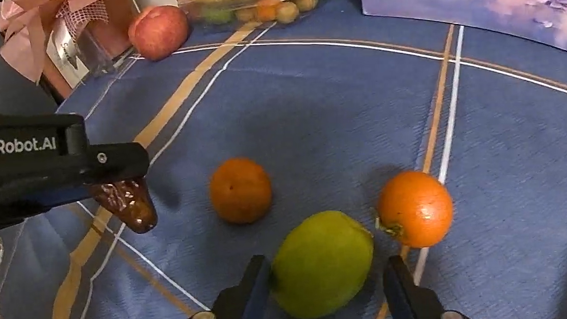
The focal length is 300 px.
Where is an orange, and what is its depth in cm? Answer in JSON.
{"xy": [415, 207], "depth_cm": 11.9}
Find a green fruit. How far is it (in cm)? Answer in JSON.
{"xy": [321, 263], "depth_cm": 10.7}
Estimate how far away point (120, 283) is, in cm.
15.9
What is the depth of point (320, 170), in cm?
17.1
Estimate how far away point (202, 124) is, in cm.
21.7
